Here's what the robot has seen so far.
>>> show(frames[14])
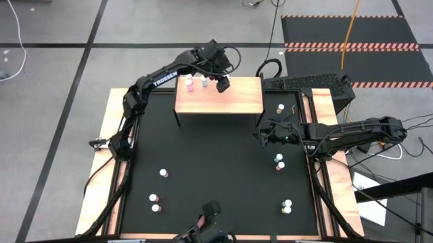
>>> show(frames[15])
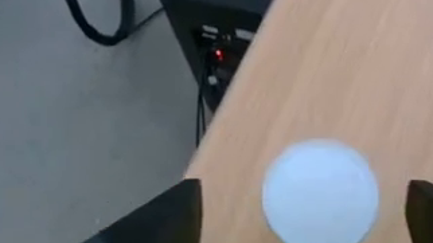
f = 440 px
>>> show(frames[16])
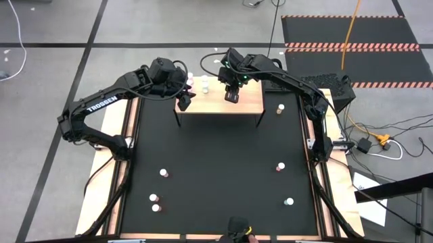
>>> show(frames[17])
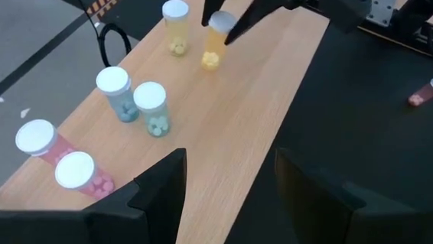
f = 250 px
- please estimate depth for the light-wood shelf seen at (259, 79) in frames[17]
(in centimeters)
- 28.3 centimeters
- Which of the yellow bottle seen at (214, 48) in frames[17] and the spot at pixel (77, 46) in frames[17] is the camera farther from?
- the spot at pixel (77, 46) in frames[17]
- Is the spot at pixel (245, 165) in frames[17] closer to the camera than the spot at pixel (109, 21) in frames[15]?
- yes
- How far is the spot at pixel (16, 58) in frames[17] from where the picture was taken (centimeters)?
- 138.8 centimeters
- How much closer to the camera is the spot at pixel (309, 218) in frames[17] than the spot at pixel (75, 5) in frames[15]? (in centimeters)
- 102.3 centimeters
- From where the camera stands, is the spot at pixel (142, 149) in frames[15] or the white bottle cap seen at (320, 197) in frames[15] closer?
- the white bottle cap seen at (320, 197) in frames[15]
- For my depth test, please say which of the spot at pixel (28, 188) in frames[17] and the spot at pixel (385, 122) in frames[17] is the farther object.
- the spot at pixel (385, 122) in frames[17]
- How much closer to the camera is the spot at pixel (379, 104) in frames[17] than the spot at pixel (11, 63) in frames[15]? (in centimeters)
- 85.3 centimeters
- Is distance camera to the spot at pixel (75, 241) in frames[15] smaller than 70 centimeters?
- no
